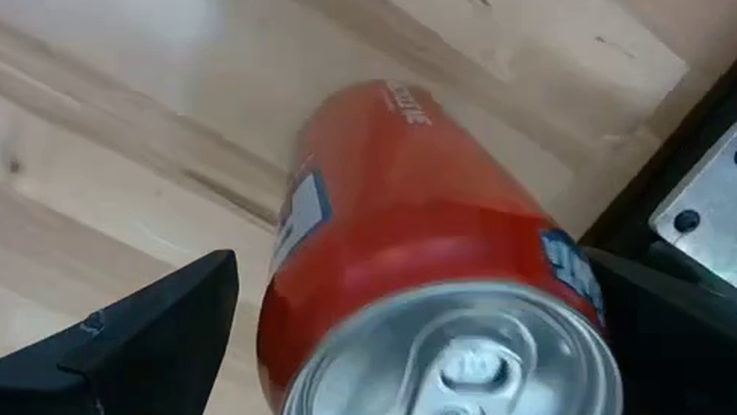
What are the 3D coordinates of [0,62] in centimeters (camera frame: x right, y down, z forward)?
(-12.4, -4.9, 16.3)

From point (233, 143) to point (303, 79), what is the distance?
0.035 meters

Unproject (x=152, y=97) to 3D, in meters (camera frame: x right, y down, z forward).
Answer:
(-0.076, -0.039, 0.172)

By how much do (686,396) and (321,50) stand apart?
0.461ft

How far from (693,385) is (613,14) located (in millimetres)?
138

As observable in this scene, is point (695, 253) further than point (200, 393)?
Yes

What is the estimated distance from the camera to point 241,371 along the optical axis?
0.225 m

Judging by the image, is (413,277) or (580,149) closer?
(413,277)

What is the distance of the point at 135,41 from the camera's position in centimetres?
16.4

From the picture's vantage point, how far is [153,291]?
3.33 inches

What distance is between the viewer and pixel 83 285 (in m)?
0.201

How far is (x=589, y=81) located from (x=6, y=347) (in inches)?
10.30

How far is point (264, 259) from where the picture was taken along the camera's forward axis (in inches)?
7.96

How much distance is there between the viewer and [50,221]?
0.188 meters

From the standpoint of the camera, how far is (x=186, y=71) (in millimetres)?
169

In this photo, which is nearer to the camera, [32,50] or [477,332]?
[477,332]

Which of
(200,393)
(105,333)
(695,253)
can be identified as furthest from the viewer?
(695,253)

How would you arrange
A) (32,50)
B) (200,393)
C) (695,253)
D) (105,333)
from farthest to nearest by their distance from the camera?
(695,253) > (32,50) > (200,393) > (105,333)

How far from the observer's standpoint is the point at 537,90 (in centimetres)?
18.1

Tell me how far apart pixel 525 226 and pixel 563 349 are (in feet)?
0.066

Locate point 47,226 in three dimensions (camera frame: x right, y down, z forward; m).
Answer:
(-0.124, 0.007, 0.189)

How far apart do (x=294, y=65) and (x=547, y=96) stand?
0.306 feet

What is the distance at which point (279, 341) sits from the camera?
0.078 m
